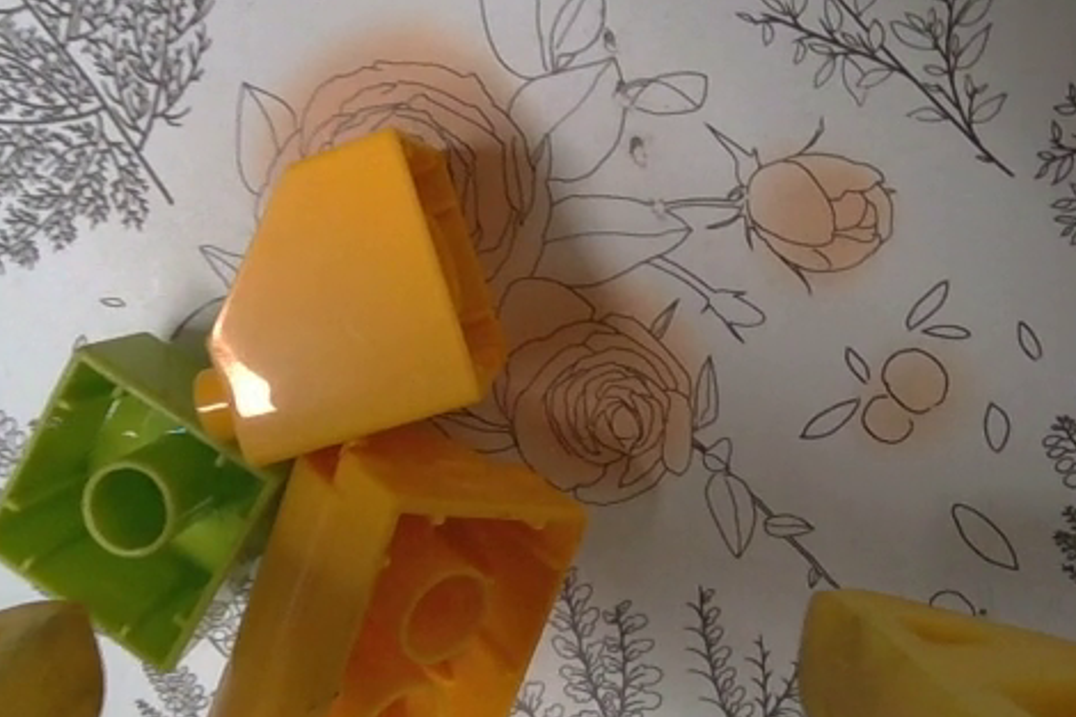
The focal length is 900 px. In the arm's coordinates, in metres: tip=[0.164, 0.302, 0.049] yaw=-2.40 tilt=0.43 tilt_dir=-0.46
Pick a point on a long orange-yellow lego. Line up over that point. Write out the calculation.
Long orange-yellow lego: pixel (388, 663)
Where the gripper would land: (472, 579)
Gap right in the picture ≈ -0.010 m
Gap up in the picture ≈ -0.009 m
Picture right, in the arm's axes = (cos(yaw), sin(yaw)) = (cos(-2.40), sin(-2.40)) = (-0.737, -0.675)
Picture up, in the arm's axes = (-sin(yaw), cos(yaw)) = (0.675, -0.737)
Move = gap right × picture right + gap up × picture up = -0.010 × (-0.737, -0.675) + (-0.009) × (0.675, -0.737) = (0.001, 0.013) m
Goal = tip + move = (0.164, 0.302) + (0.001, 0.013) = (0.165, 0.315) m
Distance to move = √(0.001² + 0.013²) = 0.013 m
Lined up already (within 0.02 m)? 0.013 < 0.02, so yes
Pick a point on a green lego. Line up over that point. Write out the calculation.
Green lego: pixel (136, 493)
Where the gripper would land: (472, 579)
Gap right in the picture ≈ -0.046 m
Gap up in the picture ≈ 0.009 m
Picture right, in the arm's axes = (cos(yaw), sin(yaw)) = (cos(-2.40), sin(-2.40)) = (-0.737, -0.675)
Picture up, in the arm's axes = (-sin(yaw), cos(yaw)) = (0.675, -0.737)
Move = gap right × picture right + gap up × picture up = -0.046 × (-0.737, -0.675) + 0.009 × (0.675, -0.737) = (0.040, 0.024) m
Goal = tip + move = (0.164, 0.302) + (0.040, 0.024) = (0.204, 0.326) m
Distance to move = √(0.040² + 0.024²) = 0.047 m
Lined up already (within 0.02 m)? 0.047 ≥ 0.02, so no
